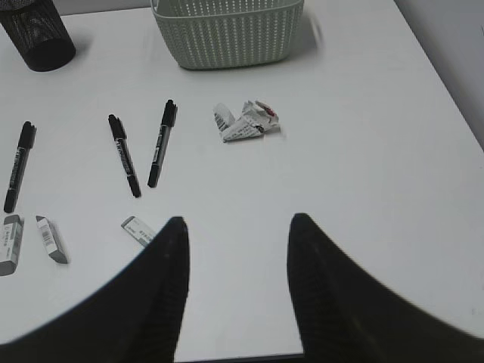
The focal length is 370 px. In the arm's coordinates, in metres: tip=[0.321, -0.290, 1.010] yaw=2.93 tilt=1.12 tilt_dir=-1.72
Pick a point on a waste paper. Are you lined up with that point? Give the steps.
Waste paper: at (246, 122)
Going straight down, the gripper lands: below the picture
Error right in the picture ≈ -0.011 m
Error up in the picture ≈ 0.262 m
Picture right, in the arm's axes = (cos(yaw), sin(yaw)) = (cos(2.93), sin(2.93)) = (-0.978, 0.210)
Picture up, in the arm's axes = (-sin(yaw), cos(yaw)) = (-0.210, -0.978)
Move = error right × picture right + error up × picture up = -0.011 × (-0.978, 0.210) + 0.262 × (-0.210, -0.978) = (-0.044, -0.259) m
Goal = tip + move = (0.321, -0.290) + (-0.044, -0.259) = (0.277, -0.549) m
Distance to move = √((-0.044)² + (-0.259)²) = 0.263 m
Lined up (within 0.02 m)? 0.263 ≥ 0.02, so no
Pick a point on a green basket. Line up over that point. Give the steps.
Green basket: at (227, 29)
Going straight down, the gripper lands: below the picture
Error right in the picture ≈ -0.027 m
Error up in the picture ≈ 0.378 m
Picture right, in the arm's axes = (cos(yaw), sin(yaw)) = (cos(2.93), sin(2.93)) = (-0.978, 0.210)
Picture up, in the arm's axes = (-sin(yaw), cos(yaw)) = (-0.210, -0.978)
Move = error right × picture right + error up × picture up = -0.027 × (-0.978, 0.210) + 0.378 × (-0.210, -0.978) = (-0.053, -0.375) m
Goal = tip + move = (0.321, -0.290) + (-0.053, -0.375) = (0.268, -0.665) m
Distance to move = √((-0.053)² + (-0.375)²) = 0.379 m
Already lined up (within 0.02 m)? 0.379 ≥ 0.02, so no
